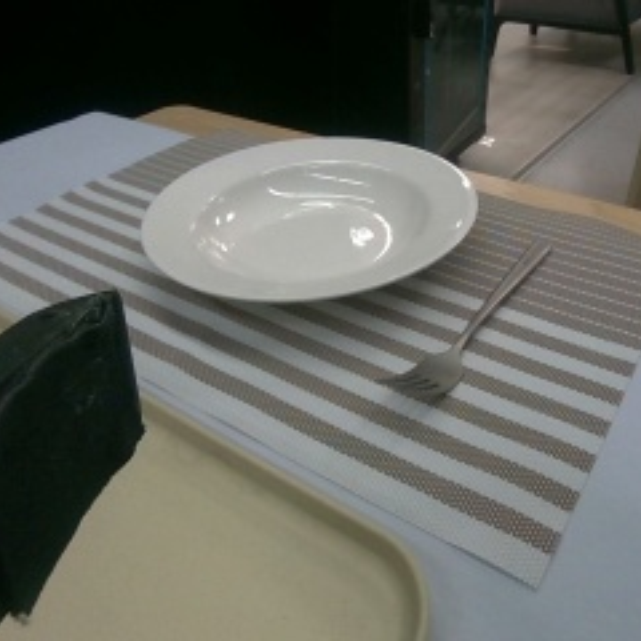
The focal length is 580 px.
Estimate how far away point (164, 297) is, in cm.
35.9
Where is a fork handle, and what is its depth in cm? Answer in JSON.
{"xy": [530, 260], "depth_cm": 37.8}
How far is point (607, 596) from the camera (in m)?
0.21
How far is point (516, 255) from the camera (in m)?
0.39
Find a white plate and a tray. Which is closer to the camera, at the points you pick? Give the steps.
White plate: at (308, 220), depth ≈ 41.6 cm
Tray: at (215, 554), depth ≈ 22.4 cm
Compare the depths: 22.4 < 41.6
Answer: tray
